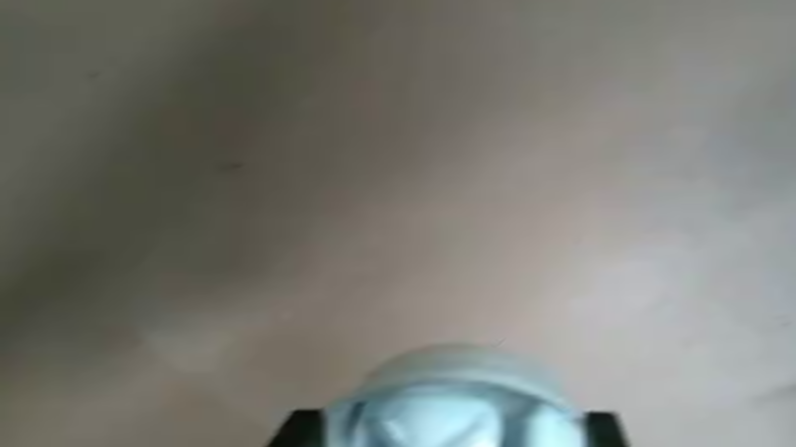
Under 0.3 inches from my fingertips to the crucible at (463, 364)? no
